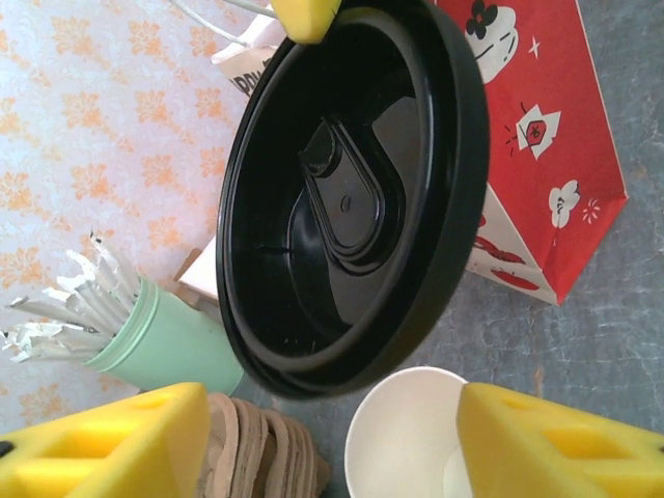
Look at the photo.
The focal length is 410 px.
### Tell me if point (528,309) is farther away than point (43,131). Answer yes or no.
No

### I need to know: is point (629,389) nearer the camera than point (27,310) is? Answer yes or no.
Yes

### Give the 3D distance separating point (27,310) and point (283,234). (in millimetres) No need to be exact.
Around 312 millimetres.

### Which is nearer to us in this shot, point (283,234) or point (525,216)?
That's point (283,234).

